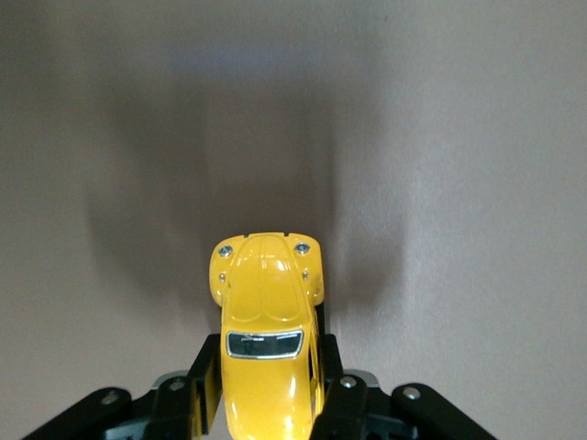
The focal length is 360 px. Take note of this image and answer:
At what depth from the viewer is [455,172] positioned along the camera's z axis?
0.14 metres

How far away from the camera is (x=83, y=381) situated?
0.18 metres

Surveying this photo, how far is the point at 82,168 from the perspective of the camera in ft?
0.51

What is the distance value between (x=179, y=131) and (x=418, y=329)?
13.6 centimetres

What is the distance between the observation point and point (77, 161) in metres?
0.15

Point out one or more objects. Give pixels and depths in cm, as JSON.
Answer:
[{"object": "car", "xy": [266, 339], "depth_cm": 12.7}]

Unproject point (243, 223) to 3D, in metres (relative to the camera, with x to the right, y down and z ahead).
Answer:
(-0.023, 0.001, 0.154)

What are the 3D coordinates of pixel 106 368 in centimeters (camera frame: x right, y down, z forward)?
(-9.4, 7.3, 17.4)

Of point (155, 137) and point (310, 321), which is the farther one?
point (155, 137)

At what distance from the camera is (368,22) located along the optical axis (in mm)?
136

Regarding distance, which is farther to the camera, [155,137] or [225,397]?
[155,137]

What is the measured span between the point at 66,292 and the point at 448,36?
20.1 cm

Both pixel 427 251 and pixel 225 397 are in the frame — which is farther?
pixel 427 251

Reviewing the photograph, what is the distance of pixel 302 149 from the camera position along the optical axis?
147 millimetres

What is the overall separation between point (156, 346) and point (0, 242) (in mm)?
88

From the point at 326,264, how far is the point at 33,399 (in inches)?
6.59

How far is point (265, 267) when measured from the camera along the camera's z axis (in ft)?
0.44

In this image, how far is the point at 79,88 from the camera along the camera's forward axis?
0.15 meters
